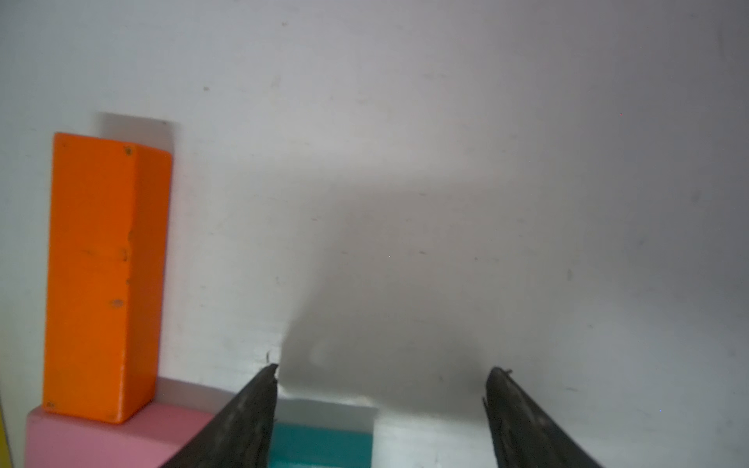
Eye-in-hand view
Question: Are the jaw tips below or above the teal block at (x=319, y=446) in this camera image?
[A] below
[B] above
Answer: B

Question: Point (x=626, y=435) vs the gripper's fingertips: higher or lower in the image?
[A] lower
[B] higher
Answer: A

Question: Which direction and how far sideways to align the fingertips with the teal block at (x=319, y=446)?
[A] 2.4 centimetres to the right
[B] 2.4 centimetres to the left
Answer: B

